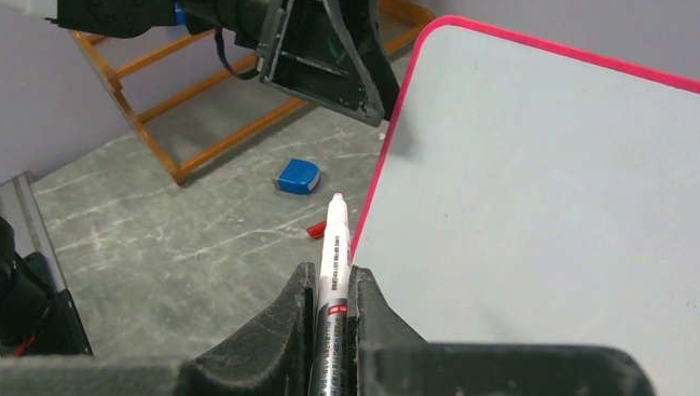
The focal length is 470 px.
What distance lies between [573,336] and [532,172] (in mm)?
100

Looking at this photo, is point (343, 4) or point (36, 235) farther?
point (36, 235)

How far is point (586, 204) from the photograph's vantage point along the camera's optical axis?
258mm

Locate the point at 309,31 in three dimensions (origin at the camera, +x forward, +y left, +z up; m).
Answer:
(0.314, 0.027, 0.109)

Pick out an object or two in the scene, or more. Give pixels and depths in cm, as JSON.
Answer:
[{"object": "white marker pen", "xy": [329, 297], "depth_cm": 13.8}]

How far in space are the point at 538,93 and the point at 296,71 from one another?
158mm

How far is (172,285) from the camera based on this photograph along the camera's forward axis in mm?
537

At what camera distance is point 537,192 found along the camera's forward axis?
0.899ft

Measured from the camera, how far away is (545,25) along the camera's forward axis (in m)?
0.672

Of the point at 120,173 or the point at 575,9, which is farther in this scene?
the point at 120,173

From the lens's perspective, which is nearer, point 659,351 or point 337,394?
point 337,394

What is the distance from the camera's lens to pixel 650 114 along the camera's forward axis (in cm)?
23.5

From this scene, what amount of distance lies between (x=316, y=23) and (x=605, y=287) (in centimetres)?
23.8

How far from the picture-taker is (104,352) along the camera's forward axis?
1.613 ft

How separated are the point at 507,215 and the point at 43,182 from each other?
0.704m

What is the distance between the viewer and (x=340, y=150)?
2.112 feet

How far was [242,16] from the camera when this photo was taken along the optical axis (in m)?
0.346

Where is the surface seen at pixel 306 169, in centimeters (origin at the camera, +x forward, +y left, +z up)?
(60.0, 5.5, 3.5)
